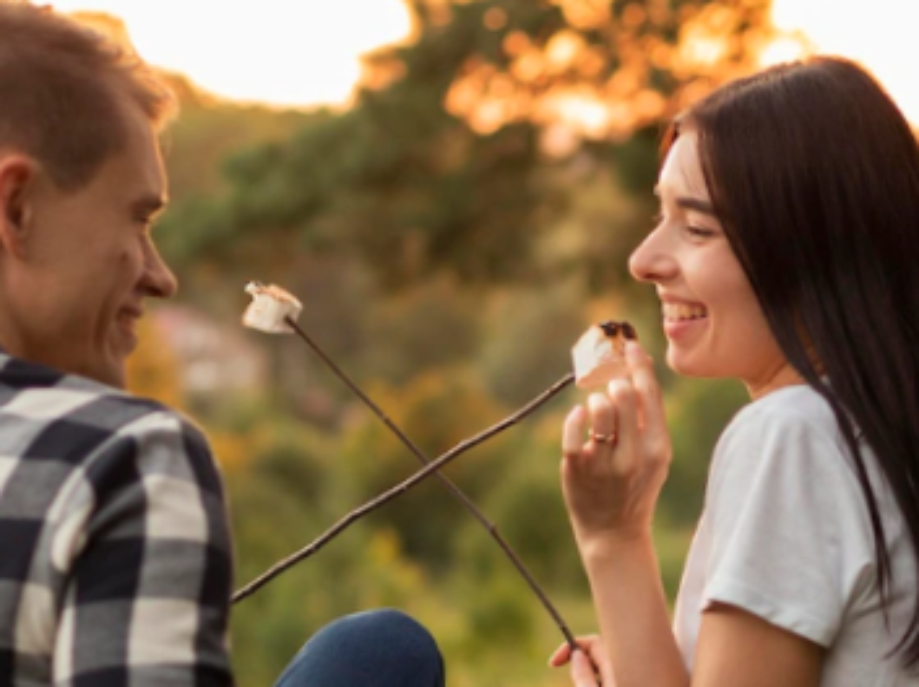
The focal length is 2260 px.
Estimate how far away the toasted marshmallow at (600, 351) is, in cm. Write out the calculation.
Edge pixels: (623, 320), (576, 385)
Real size ≈ 8.4 cm
Size in pixels = √((623 − 576)² + (385 − 320)²) = 80 px
Distance = focal length × real size / size in pixels = 2260 × 8.4 / 80 = 237.3 cm
